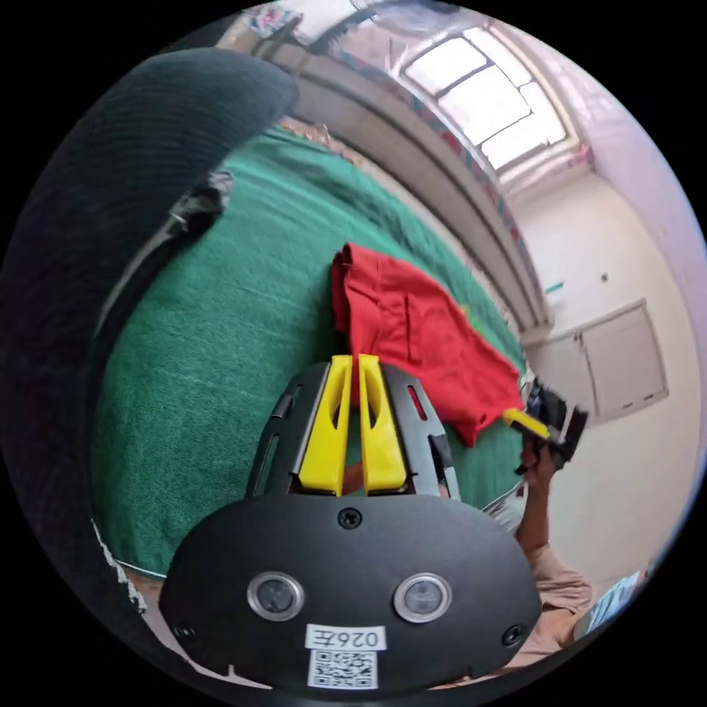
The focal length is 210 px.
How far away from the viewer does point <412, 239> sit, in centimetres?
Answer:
47 cm
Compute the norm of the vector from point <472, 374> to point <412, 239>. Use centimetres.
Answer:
37 cm
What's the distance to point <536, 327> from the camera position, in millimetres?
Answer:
2151 mm
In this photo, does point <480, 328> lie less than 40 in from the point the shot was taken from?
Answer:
Yes
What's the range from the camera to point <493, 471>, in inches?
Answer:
18 in
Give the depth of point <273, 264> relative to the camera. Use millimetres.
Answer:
224 mm
